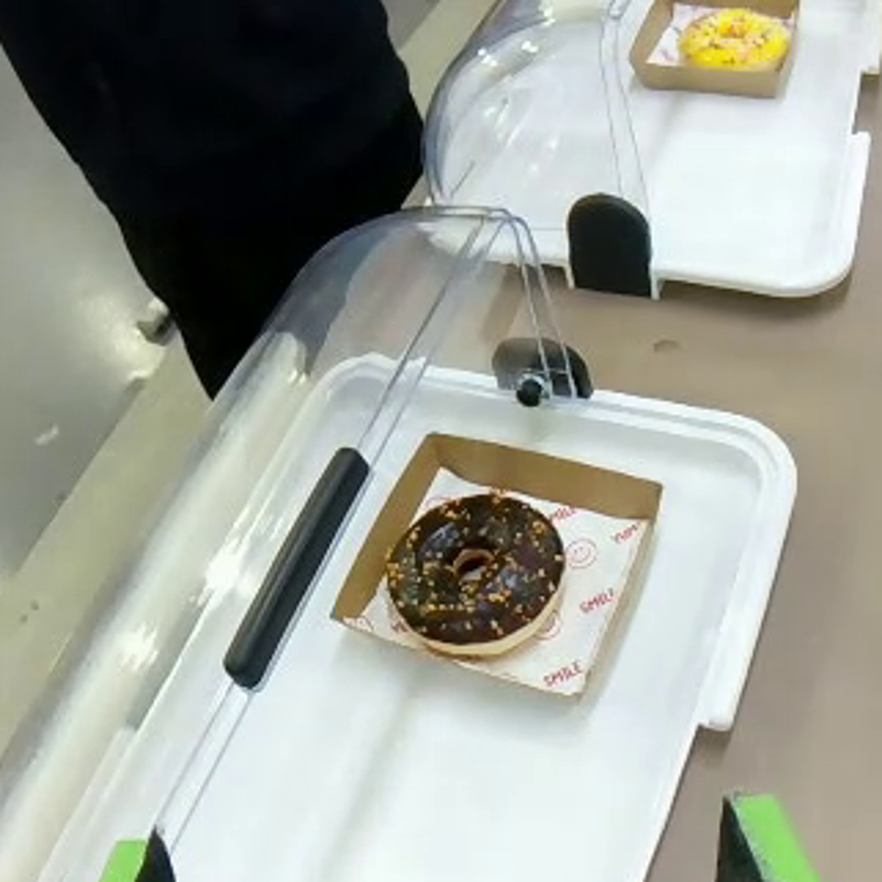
Question: To avoid crossing, the arm entering from the image's right edge should take which object, the yellow donut seen at (x=732, y=39) or the chocolate donut seen at (x=473, y=575)?
[1] the chocolate donut
[2] the yellow donut
Answer: [2]

Question: Imagine wiping the image blank with a sideways stroke beginning at the left border. Does the yellow donut seen at (x=732, y=39) vanish ahead of the centre point?
[1] yes
[2] no
Answer: [2]

